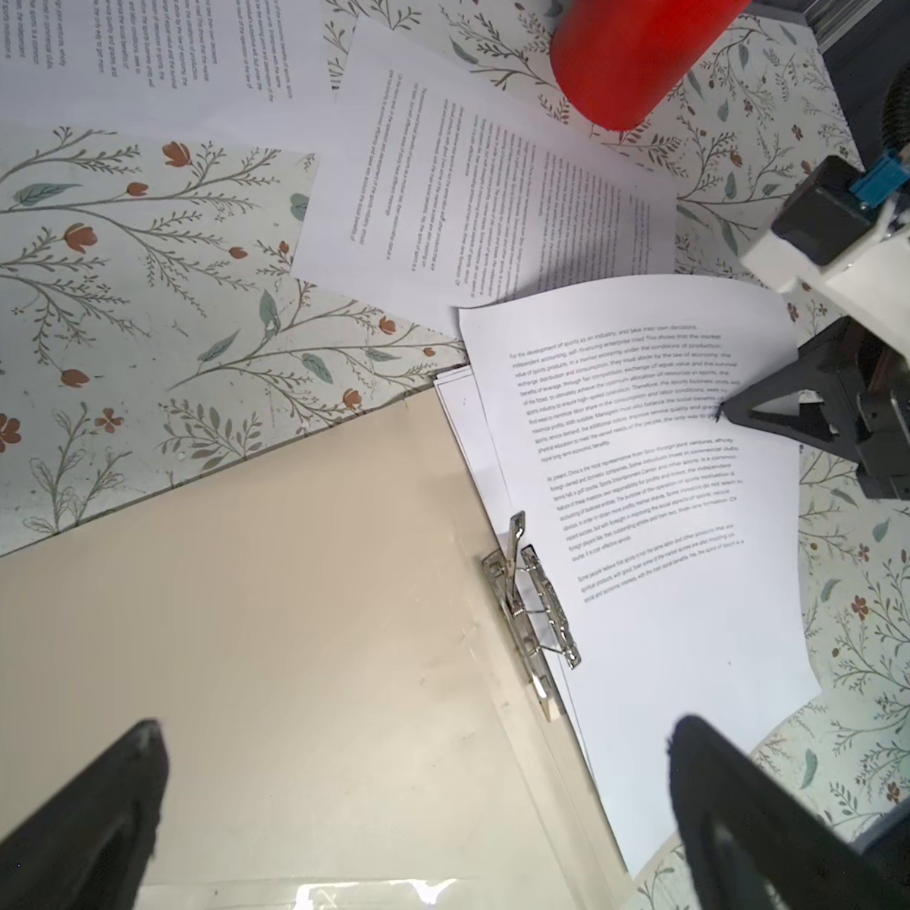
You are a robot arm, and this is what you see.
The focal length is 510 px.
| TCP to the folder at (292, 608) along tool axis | 5.8 in |
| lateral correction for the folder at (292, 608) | left |
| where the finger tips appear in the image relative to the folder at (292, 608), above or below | below |
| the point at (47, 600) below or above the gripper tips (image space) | above |
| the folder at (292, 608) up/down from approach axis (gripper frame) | down 4.0 in |
